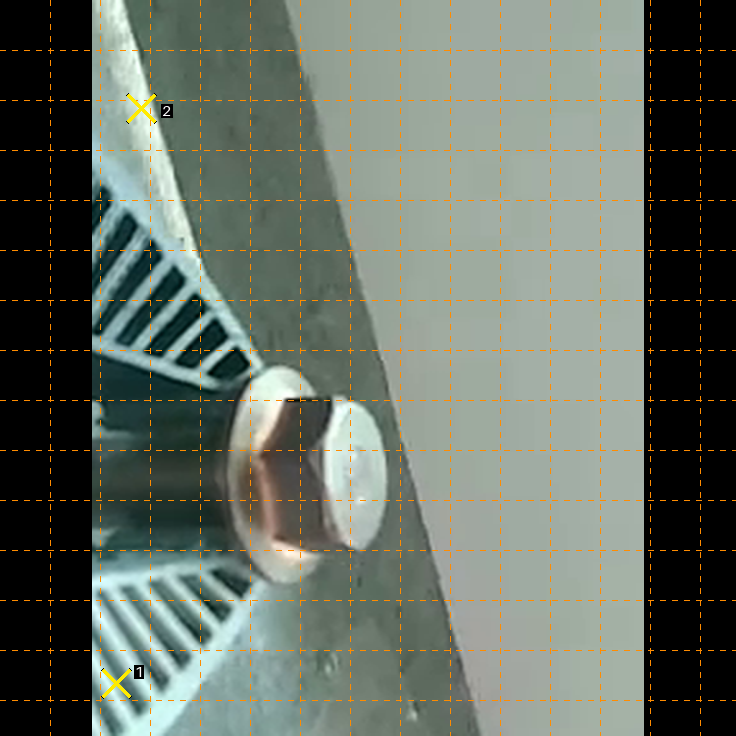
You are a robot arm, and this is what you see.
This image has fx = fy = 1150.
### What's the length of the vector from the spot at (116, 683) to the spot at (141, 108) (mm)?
Approximately 373 mm

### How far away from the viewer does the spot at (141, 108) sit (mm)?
Approximately 446 mm

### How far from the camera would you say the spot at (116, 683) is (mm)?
Approximately 99 mm

